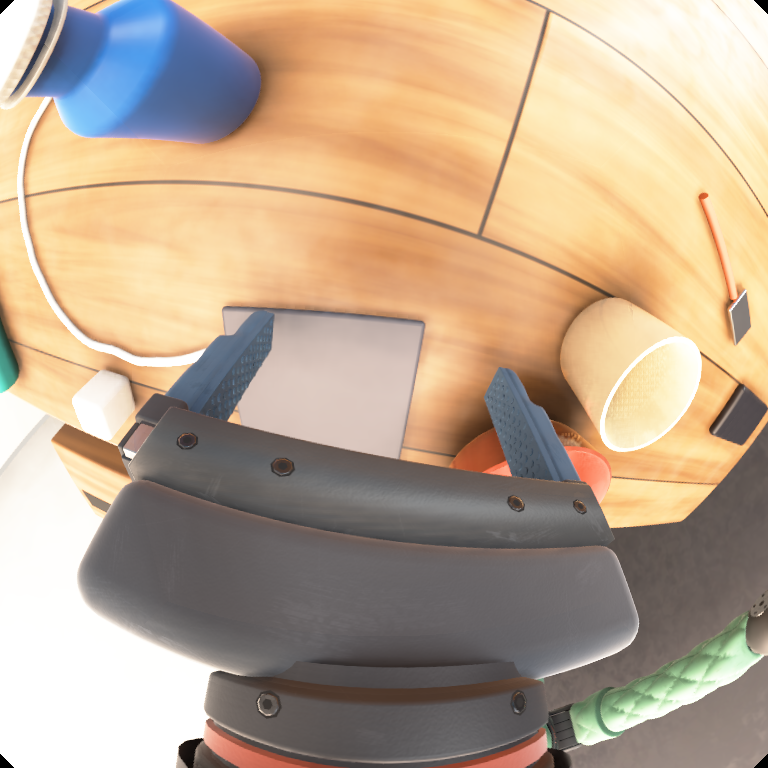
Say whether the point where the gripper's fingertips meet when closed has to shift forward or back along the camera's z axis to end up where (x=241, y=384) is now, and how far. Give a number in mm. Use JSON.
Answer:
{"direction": "back", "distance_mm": 38}

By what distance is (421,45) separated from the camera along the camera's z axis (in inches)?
3.32

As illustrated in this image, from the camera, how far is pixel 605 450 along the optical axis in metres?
0.220

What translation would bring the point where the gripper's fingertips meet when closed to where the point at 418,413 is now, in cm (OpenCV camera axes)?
(2.0, 3.1, 4.5)

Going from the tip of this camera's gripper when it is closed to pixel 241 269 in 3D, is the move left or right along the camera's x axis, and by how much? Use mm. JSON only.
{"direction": "left", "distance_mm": 74}

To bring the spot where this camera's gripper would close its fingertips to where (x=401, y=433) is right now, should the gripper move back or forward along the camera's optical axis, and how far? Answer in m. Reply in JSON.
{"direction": "forward", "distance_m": 0.048}

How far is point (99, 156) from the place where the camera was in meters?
0.099

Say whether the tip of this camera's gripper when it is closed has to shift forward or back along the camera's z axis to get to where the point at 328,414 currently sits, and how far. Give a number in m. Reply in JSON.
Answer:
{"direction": "forward", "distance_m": 0.040}

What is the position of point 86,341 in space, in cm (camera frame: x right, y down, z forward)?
(-21.7, -3.1, 16.2)

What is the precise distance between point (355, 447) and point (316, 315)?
0.093m

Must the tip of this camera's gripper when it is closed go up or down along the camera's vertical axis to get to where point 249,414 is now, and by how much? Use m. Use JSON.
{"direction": "down", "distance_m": 0.033}

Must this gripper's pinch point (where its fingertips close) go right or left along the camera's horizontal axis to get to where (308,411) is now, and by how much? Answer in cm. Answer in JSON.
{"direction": "left", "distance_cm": 4.7}

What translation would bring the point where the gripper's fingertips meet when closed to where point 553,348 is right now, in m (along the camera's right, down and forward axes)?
(0.098, -0.008, 0.018)

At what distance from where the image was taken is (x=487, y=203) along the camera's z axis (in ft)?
0.420

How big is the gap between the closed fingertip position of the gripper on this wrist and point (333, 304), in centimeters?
3.9

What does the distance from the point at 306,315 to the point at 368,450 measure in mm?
99

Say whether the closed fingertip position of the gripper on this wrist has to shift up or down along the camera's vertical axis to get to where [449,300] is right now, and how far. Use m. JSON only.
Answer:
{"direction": "up", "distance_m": 0.029}

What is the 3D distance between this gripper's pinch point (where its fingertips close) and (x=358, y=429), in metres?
0.065

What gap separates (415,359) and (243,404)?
11.0cm

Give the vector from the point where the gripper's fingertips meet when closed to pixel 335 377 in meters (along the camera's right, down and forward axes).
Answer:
(-0.028, 0.009, 0.025)
